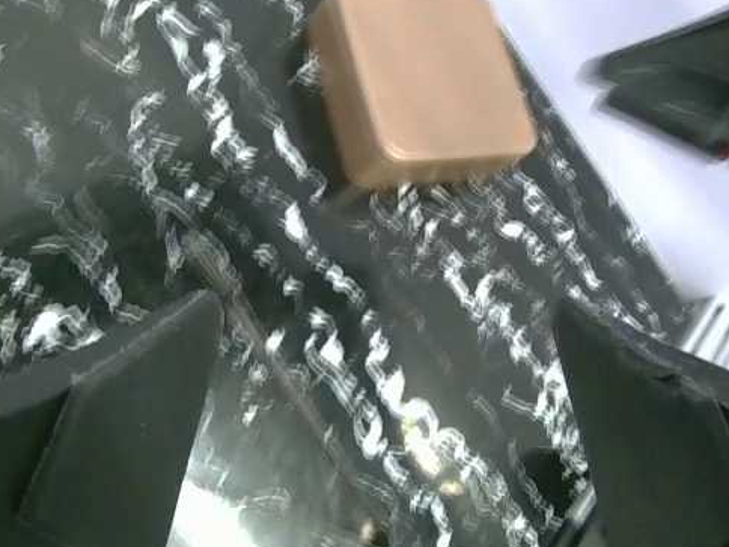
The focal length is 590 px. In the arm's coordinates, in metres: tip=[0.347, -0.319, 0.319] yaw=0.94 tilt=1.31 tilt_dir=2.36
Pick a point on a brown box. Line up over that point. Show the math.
Brown box: at (420, 88)
Going straight down, the gripper lands at: (162, 419)
Error right in the picture ~ 0.158 m
Error up in the picture ~ 0.282 m
Picture right, in the arm's axes = (cos(yaw), sin(yaw)) = (cos(0.94), sin(0.94)) = (0.590, 0.808)
Picture up, in the arm's axes = (-sin(yaw), cos(yaw)) = (-0.808, 0.590)
Move = error right * picture right + error up * picture up = 0.158 * (0.590, 0.808) + 0.282 * (-0.808, 0.590) = (-0.135, 0.294) m
Goal = tip + move = (0.347, -0.319) + (-0.135, 0.294) = (0.212, -0.025) m
Distance to move = sqrt((-0.135)**2 + 0.294**2) = 0.324 m
Already lined up (within 0.02 m)? 0.324 >= 0.02, so no
